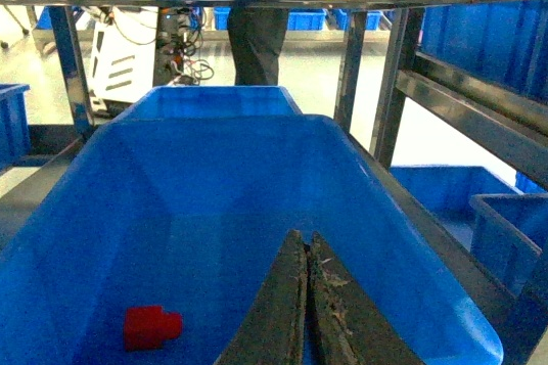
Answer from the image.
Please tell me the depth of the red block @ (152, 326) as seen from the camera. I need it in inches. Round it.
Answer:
Approximately 16 in.
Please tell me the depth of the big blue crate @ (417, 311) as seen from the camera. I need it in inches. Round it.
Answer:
Approximately 12 in.
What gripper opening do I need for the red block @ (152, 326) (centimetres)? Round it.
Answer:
Close to 6 cm.
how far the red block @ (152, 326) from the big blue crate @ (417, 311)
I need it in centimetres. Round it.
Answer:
My estimate is 25 cm.
